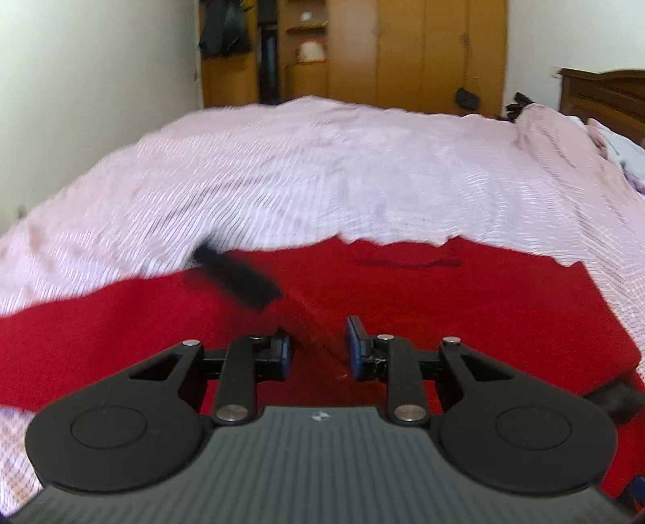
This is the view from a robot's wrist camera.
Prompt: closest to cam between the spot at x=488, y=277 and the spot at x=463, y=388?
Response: the spot at x=463, y=388

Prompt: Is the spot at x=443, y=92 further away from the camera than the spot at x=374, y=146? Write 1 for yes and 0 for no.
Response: 1

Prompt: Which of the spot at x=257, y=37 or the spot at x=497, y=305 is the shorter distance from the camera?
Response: the spot at x=497, y=305

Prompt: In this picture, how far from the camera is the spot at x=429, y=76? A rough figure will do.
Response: approximately 212 cm

